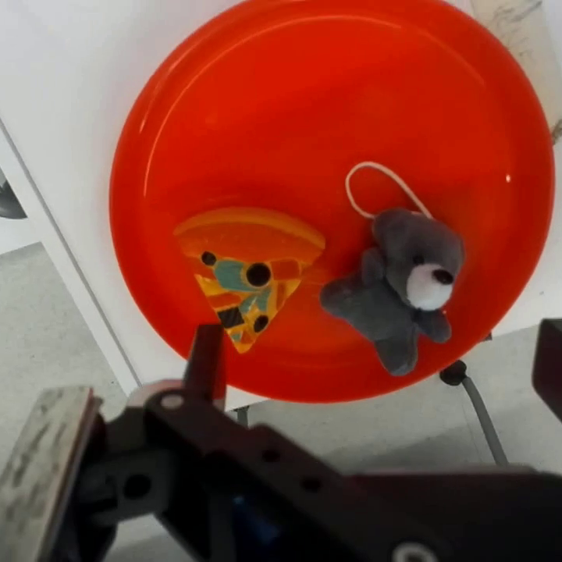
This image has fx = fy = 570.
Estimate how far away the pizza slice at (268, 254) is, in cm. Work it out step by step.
Physical span ≈ 5.7 cm
Opposite edges: (203, 293), (313, 228)
Apparent span = sqrt((313 - 203)^2 + (293 - 228)^2) = 128 px
Depth = focal length * physical span / apparent span = 570 * 5.7 / 128 = 25.4 cm
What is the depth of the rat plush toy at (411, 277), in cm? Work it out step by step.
Physical span ≈ 5.8 cm
Opposite edges: (358, 331), (455, 233)
Apparent span = sqrt((455 - 358)^2 + (331 - 233)^2) = 138 px
Depth = focal length * physical span / apparent span = 570 * 5.8 / 138 = 24.0 cm
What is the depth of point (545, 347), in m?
0.156
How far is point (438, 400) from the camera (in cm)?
131.7
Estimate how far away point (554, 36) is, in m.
0.230
